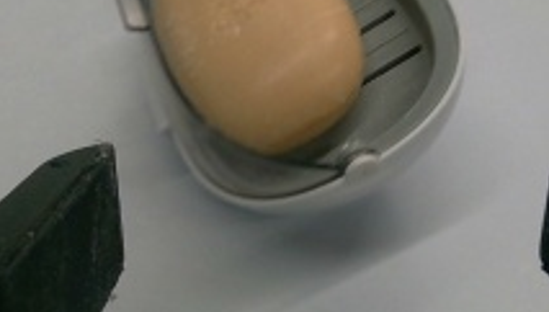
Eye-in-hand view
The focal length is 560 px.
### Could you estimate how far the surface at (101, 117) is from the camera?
8.2 in

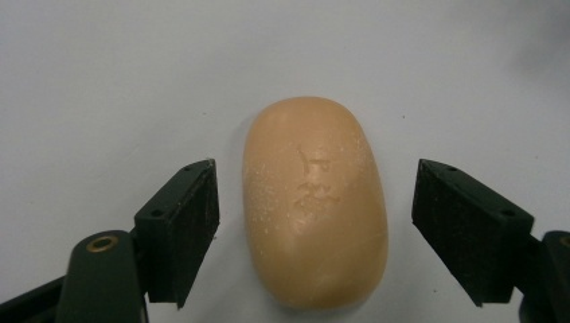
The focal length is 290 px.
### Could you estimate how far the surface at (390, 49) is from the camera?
7.0 in

